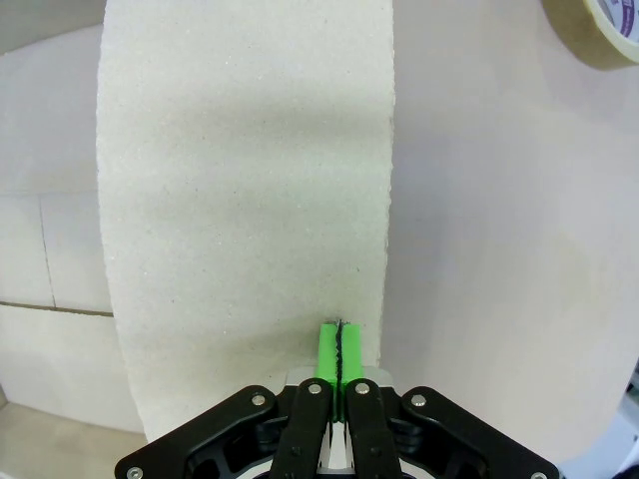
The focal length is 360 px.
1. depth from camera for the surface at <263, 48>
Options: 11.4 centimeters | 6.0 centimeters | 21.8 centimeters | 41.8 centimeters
11.4 centimeters
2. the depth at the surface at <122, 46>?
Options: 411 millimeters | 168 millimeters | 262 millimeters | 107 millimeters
107 millimeters
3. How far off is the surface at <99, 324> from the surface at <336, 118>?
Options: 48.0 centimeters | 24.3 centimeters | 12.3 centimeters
24.3 centimeters
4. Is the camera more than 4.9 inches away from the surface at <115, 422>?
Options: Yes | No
Yes
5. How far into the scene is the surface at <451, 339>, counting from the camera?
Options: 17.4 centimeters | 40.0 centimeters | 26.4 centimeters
26.4 centimeters
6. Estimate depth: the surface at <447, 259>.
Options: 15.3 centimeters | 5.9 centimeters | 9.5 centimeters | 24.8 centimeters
24.8 centimeters
